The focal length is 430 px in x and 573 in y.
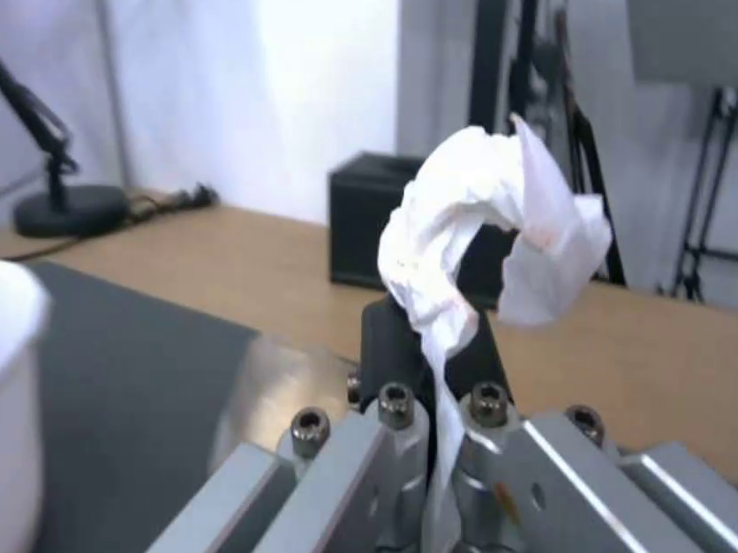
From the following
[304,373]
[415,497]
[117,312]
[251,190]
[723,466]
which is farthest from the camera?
[251,190]

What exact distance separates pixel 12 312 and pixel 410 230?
10.01 inches

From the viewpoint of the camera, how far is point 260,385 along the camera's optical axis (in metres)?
0.244

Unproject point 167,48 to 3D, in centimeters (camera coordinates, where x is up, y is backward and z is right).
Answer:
(28.1, -71.6, -33.1)

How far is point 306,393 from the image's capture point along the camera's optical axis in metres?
0.238

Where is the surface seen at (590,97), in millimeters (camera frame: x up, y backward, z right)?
(748, -2378, 1232)

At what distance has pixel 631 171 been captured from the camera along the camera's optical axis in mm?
2375

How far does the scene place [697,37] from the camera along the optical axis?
1265 mm

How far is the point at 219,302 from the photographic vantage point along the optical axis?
18.21 inches

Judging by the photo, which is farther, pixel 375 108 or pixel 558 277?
pixel 375 108

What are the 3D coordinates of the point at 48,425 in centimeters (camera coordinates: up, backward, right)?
(-7.8, -29.8, -22.1)

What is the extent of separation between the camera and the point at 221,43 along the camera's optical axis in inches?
26.37

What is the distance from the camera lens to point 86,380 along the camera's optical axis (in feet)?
1.108

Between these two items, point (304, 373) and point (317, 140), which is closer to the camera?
point (304, 373)

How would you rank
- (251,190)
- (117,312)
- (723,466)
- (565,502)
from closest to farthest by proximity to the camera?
(565,502)
(723,466)
(117,312)
(251,190)

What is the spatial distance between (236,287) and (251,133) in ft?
0.877

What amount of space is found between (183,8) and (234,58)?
4.28 inches

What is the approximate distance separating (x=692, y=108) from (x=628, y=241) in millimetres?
596

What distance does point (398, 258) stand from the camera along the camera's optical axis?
5.10 inches

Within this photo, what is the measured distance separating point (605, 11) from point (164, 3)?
2.310 meters

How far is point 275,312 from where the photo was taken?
1.471 feet

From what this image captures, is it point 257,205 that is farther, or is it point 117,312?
point 257,205

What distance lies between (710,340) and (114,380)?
0.561m
